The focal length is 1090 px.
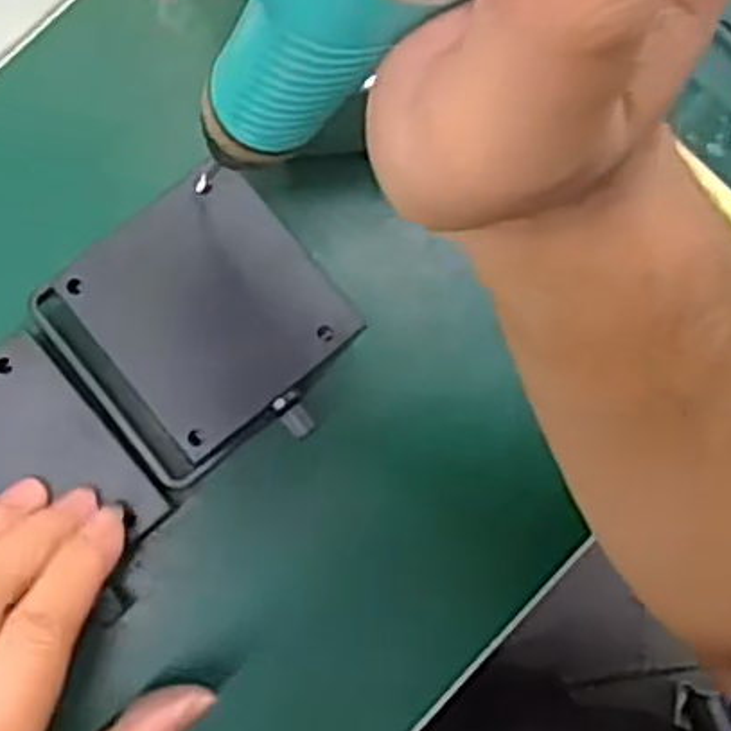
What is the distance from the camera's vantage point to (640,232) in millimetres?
237

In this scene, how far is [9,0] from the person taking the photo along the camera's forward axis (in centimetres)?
42.2

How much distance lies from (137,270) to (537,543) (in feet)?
0.60

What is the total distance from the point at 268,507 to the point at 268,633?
4.8cm

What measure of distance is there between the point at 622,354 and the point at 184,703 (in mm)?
187

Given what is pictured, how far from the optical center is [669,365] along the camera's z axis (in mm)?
262

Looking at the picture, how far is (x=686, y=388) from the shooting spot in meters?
0.27

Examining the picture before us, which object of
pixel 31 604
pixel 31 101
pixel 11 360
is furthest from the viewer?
pixel 31 101

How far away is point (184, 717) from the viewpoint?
0.35 m

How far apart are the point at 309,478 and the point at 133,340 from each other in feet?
0.31

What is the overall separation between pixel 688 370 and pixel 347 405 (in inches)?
7.30

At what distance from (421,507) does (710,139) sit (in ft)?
0.63

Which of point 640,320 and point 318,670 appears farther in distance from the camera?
point 318,670

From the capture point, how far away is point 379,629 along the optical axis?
0.43 meters

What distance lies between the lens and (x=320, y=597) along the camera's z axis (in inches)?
16.83

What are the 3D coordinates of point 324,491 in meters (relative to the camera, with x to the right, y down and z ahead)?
(-0.017, 0.049, 0.431)

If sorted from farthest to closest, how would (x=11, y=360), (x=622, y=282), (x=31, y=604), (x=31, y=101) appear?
(x=31, y=101), (x=11, y=360), (x=31, y=604), (x=622, y=282)

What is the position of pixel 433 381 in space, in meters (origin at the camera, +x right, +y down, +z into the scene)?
(0.025, 0.006, 0.430)

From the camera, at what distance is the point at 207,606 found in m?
0.42

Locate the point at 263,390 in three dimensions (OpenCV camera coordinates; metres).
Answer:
(-0.037, 0.009, 0.385)

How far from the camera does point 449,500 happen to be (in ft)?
1.41

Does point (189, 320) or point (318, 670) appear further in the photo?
point (318, 670)

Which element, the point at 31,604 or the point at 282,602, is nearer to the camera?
the point at 31,604
